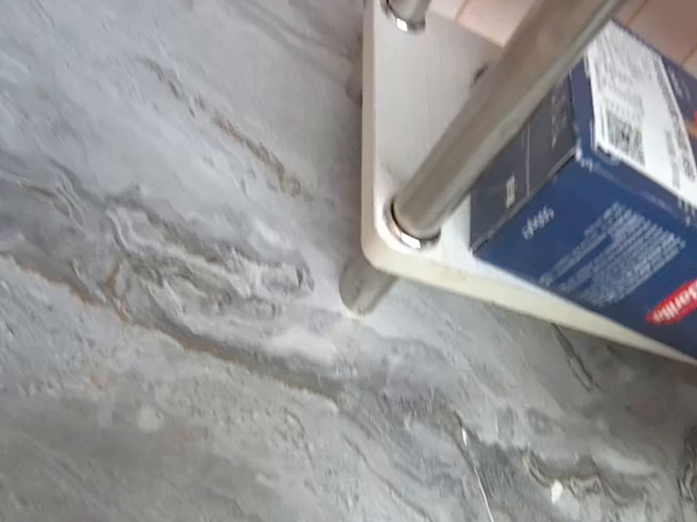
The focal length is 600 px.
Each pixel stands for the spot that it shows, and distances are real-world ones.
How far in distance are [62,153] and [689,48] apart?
0.557m

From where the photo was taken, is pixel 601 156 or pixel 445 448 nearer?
pixel 601 156

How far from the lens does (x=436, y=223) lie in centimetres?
27.2

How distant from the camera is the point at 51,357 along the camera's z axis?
0.255 metres

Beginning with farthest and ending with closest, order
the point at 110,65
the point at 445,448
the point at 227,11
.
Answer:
the point at 227,11 > the point at 110,65 > the point at 445,448

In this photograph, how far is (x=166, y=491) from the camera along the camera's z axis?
0.801 ft

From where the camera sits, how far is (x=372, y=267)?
30.4 centimetres

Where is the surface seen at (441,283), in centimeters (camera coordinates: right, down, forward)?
(4.7, 1.1, 29.1)

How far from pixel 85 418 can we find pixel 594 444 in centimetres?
27.6

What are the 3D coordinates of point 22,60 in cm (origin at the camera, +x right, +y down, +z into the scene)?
(-16.4, -9.5, 32.8)

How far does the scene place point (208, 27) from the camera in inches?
15.78

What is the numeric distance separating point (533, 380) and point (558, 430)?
3.1 centimetres

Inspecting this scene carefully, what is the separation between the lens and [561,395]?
35.7 cm

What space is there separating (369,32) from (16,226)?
0.694ft

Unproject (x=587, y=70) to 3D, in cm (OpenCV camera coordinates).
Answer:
(11.1, -8.1, 27.2)

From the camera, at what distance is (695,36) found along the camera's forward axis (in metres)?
0.558

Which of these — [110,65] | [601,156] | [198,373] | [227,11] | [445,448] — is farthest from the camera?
[227,11]

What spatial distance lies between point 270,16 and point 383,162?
188mm

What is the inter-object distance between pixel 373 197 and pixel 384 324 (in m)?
0.075

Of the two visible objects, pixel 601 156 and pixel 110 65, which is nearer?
pixel 601 156

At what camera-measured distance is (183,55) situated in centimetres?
37.7

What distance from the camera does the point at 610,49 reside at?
29.9 cm
